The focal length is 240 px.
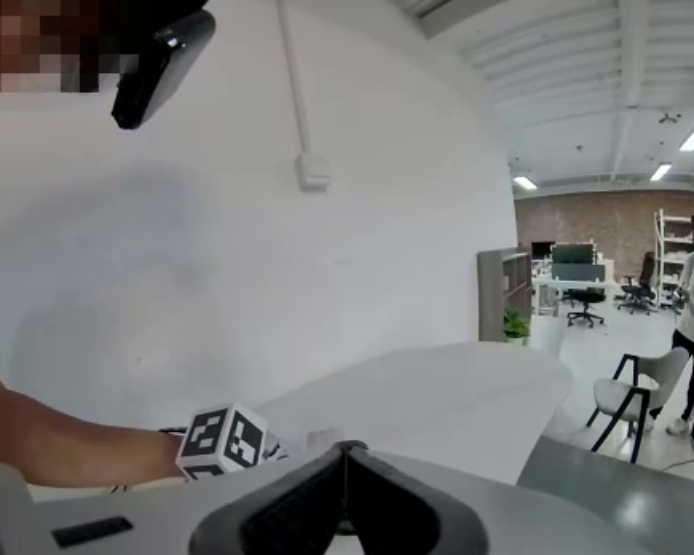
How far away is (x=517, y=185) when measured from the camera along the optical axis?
4.46 m

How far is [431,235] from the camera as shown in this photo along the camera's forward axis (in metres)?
1.06

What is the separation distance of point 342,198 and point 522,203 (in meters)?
6.26

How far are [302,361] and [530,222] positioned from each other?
647.3 cm

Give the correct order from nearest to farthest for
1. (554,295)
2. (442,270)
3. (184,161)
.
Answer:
(184,161), (442,270), (554,295)

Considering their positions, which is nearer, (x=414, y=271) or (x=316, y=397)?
(x=316, y=397)

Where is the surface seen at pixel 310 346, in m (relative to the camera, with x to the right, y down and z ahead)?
(-0.107, 0.198, 0.669)

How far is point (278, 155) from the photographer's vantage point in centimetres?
64.4

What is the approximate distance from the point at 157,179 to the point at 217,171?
14.2 cm

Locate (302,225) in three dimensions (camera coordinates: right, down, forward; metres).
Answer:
(-0.124, -0.147, 0.679)

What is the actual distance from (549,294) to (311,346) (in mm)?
4322

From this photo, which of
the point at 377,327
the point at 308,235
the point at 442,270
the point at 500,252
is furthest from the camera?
the point at 500,252

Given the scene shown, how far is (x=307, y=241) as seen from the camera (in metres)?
0.69

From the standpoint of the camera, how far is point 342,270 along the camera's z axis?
754 millimetres

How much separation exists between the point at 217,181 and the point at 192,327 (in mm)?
353

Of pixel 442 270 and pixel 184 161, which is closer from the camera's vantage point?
pixel 184 161

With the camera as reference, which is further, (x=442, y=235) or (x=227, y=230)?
(x=442, y=235)

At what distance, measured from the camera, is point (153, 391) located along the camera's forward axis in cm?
41.3

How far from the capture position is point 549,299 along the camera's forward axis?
3296 millimetres

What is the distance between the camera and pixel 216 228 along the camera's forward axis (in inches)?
21.23

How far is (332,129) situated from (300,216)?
33.1 cm

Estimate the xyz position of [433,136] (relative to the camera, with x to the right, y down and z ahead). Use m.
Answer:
(0.416, -0.715, 1.126)

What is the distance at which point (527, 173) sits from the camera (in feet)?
13.64
